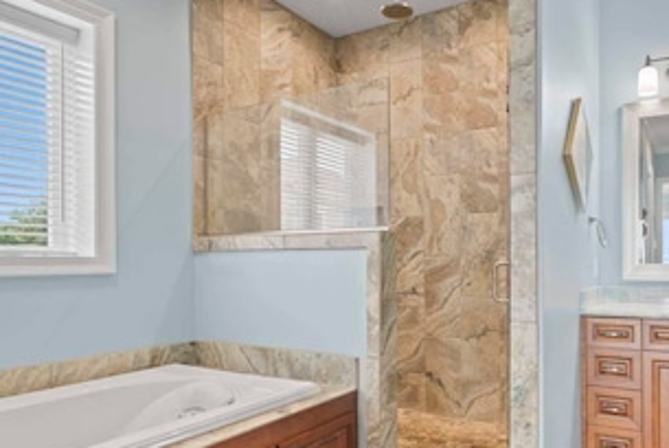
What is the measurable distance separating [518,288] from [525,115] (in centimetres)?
67

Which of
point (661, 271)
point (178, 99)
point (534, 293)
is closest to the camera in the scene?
point (534, 293)

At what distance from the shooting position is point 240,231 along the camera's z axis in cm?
313

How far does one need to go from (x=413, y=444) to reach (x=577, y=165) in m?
1.90

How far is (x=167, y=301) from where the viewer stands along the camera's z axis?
3.05 metres

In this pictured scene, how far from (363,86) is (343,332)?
1.32 meters

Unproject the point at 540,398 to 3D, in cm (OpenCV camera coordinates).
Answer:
(81, 68, 182)

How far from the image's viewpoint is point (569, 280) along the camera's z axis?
2251 millimetres

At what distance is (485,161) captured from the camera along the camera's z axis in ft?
11.1

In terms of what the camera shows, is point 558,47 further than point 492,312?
No

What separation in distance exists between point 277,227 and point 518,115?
146 cm

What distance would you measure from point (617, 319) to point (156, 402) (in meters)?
2.28

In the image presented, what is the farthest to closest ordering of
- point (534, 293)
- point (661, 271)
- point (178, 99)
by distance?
point (178, 99) → point (661, 271) → point (534, 293)

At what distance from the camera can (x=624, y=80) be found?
292cm

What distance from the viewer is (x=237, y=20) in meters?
3.59

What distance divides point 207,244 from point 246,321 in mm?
538

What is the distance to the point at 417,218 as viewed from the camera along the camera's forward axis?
367cm

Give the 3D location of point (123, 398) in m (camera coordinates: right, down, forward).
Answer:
(-0.94, 0.83, 2.57)

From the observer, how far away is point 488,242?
3321 millimetres

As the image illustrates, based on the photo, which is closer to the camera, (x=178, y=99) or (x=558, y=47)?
(x=558, y=47)

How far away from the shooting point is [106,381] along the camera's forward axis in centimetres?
262

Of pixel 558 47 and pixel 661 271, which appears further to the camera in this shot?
pixel 661 271

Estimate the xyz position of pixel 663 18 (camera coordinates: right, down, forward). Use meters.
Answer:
(1.94, -1.21, 2.82)
